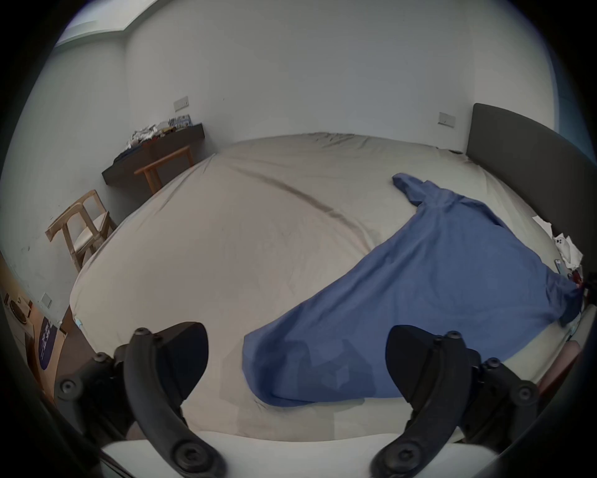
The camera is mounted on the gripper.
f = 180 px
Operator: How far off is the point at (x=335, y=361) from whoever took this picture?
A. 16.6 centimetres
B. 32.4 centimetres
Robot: A.
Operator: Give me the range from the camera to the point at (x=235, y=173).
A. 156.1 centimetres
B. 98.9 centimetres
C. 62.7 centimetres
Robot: C.
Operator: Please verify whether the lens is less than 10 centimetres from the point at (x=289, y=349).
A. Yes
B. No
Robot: B.
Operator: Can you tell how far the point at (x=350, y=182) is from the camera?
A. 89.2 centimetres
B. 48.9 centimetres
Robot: B.
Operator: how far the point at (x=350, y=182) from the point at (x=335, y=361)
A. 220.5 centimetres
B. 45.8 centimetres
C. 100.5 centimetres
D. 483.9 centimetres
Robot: B.
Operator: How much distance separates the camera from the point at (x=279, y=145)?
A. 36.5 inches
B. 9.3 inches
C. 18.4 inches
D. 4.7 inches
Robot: A.
